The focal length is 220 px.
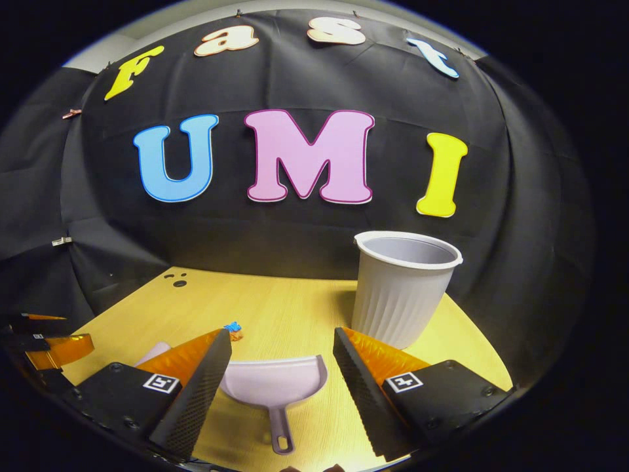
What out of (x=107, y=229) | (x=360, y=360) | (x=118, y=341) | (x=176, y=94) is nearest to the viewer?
(x=360, y=360)

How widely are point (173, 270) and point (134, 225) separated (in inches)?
11.47

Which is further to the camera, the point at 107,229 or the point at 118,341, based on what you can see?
the point at 107,229

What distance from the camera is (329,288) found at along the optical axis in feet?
2.275

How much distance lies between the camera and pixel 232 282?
2.277 ft

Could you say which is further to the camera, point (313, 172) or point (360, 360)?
point (313, 172)

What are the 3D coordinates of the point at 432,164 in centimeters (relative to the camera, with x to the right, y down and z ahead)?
(40.4, -26.5, 58.7)

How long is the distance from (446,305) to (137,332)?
3.106 ft

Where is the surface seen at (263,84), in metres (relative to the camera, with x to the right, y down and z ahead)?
(-0.134, -0.546, 0.484)

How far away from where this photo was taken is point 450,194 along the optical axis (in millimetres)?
614

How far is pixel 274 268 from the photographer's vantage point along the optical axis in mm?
748

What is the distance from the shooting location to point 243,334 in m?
0.436

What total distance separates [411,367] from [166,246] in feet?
2.985

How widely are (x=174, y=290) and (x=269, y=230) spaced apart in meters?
0.419

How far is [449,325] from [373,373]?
1.910 feet

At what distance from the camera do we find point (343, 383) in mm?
307

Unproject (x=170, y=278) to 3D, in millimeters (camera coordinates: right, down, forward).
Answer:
(-555, 191, 667)

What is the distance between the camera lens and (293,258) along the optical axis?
0.729 meters

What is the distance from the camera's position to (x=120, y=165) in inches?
21.09

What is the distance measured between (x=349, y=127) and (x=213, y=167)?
452 millimetres

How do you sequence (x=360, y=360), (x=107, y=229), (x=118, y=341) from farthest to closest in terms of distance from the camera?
(x=107, y=229)
(x=118, y=341)
(x=360, y=360)

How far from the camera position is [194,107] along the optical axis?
489 mm

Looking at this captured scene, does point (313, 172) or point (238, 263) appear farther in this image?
point (238, 263)
